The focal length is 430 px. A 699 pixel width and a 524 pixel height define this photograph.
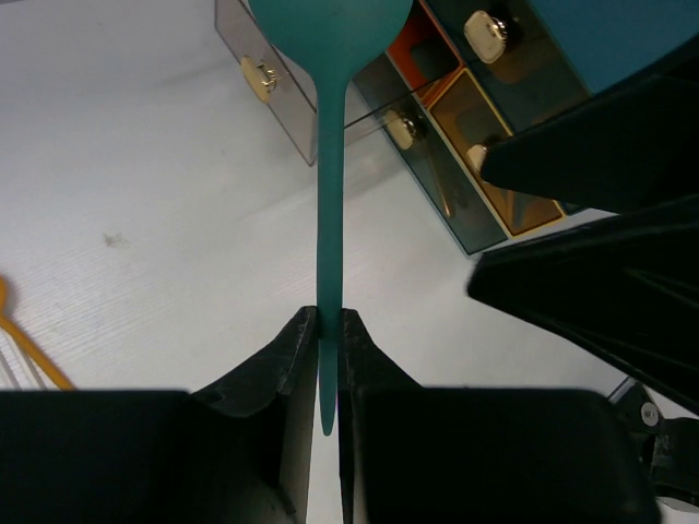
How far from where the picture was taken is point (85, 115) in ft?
1.339

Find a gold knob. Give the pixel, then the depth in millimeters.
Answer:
[260,76], 342 millimeters

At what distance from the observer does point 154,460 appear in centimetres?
3.6

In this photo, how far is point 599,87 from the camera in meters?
0.305

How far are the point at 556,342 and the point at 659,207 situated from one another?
50.2 cm

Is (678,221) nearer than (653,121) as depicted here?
Yes

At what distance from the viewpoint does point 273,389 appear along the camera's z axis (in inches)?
3.15

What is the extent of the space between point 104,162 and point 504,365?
1.576 feet

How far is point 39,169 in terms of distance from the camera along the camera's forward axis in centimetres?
38.4

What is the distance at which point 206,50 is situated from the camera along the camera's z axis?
46.7 centimetres

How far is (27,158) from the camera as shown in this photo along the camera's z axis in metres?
0.383

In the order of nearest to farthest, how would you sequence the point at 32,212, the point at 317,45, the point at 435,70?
the point at 317,45
the point at 32,212
the point at 435,70

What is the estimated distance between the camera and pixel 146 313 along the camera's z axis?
0.388 meters

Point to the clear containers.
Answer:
[286, 104]

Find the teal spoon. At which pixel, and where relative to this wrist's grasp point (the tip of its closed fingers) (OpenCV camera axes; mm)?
[330,217], offset (1, -32, -23)

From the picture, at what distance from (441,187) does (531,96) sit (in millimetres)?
157

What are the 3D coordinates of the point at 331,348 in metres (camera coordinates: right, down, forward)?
(-0.005, 0.027, 0.143)

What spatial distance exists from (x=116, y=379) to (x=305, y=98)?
286mm

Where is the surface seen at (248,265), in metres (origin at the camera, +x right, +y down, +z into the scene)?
(-0.097, -0.003, 0.429)
